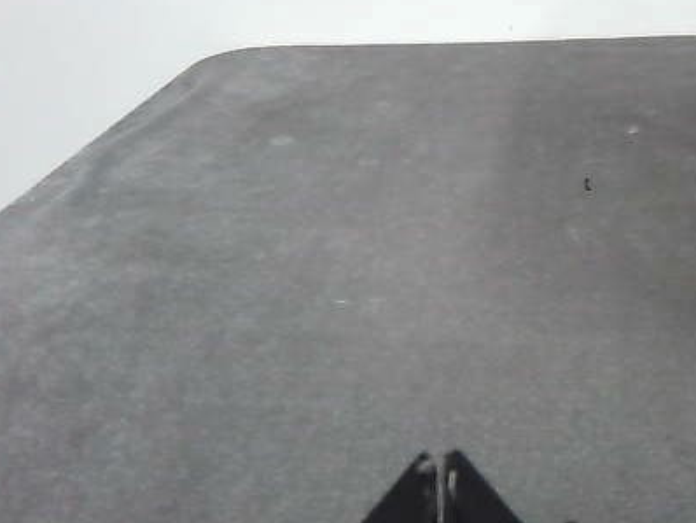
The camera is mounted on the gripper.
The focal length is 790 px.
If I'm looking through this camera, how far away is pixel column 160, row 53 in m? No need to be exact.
0.76m.

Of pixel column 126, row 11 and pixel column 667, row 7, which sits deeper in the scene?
Pixel column 126, row 11.

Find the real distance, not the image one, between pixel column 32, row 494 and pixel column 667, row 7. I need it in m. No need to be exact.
0.59m.

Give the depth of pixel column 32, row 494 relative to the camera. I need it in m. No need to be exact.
0.30m.

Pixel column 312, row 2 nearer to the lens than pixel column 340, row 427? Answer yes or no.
No.

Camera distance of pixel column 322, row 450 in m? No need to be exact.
0.29m.

